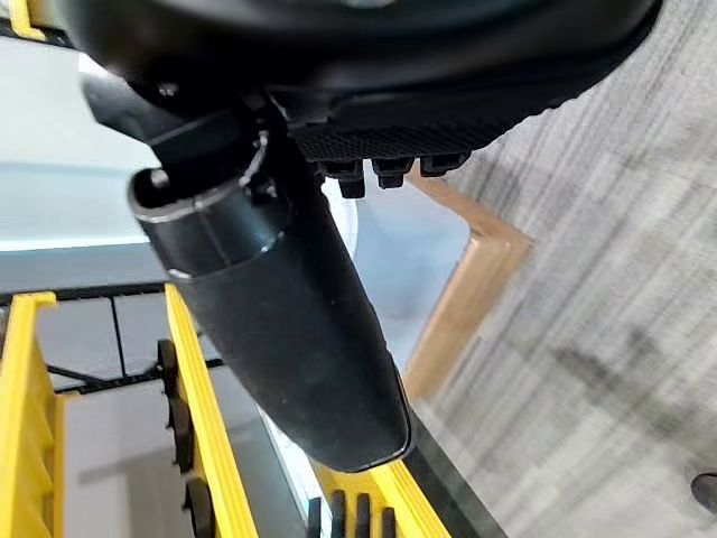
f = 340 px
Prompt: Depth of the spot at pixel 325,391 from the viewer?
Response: 0.081 metres

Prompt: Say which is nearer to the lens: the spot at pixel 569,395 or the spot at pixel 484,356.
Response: The spot at pixel 569,395

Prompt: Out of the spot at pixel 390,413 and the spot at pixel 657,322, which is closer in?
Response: The spot at pixel 390,413

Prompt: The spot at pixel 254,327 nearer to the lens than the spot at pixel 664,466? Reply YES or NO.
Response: YES

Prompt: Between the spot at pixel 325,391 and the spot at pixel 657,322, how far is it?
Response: 0.699 metres

